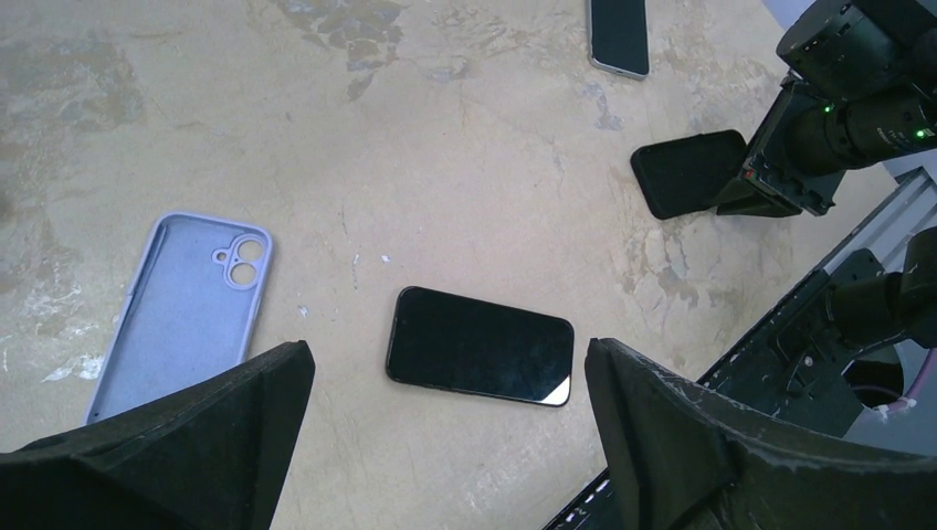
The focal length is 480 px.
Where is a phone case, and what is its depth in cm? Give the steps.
Position in the image: (180, 341)
Edges: (124, 309), (245, 350)
Size in pixels = sqrt((245 - 124)^2 + (350 - 309)^2) = 128 px
Real size: about 7.8 cm
Depth = focal length * real size / size in pixels = 480 * 7.8 / 128 = 29.2 cm
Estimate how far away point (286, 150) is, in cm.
36.1
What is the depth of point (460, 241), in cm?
38.5
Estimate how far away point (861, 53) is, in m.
0.277
